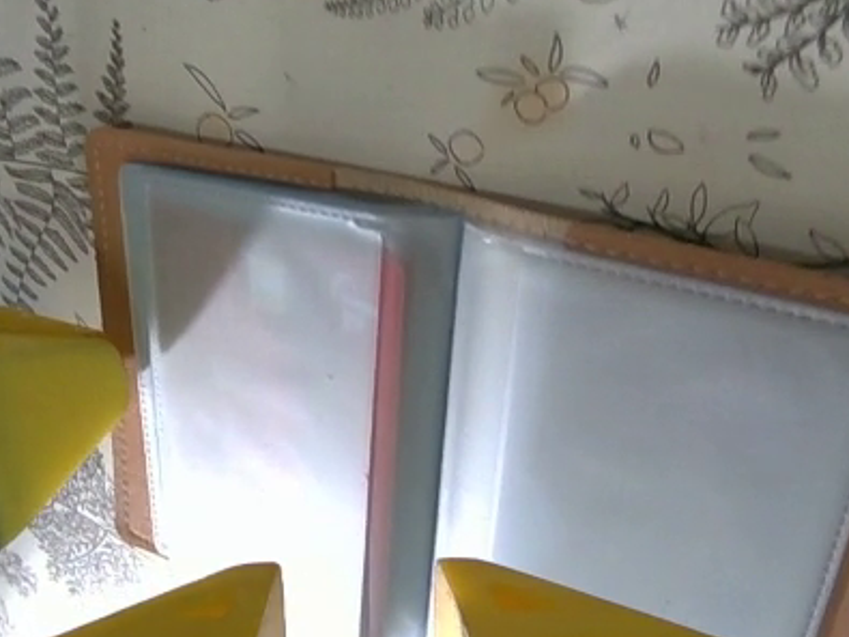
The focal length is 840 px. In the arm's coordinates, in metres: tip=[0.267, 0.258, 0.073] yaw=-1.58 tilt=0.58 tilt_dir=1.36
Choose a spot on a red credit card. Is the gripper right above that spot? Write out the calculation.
Red credit card: at (387, 414)
Going straight down, the gripper lands at: (525, 417)
Error right in the picture: about -0.025 m
Error up in the picture: about -0.005 m
Picture right, in the arm's axes = (cos(yaw), sin(yaw)) = (cos(-1.58), sin(-1.58)) = (-0.009, -1.000)
Picture up, in the arm's axes = (-sin(yaw), cos(yaw)) = (1.000, -0.009)
Move = error right * picture right + error up * picture up = -0.025 * (-0.009, -1.000) + (-0.005) * (1.000, -0.009) = (-0.005, 0.025) m
Target = tip + move = (0.267, 0.258) + (-0.005, 0.025) = (0.262, 0.283) m
Length of the move = sqrt((-0.005)^2 + 0.025^2) = 0.025 m
Lined up (within 0.02 m)? 0.025 >= 0.02, so no
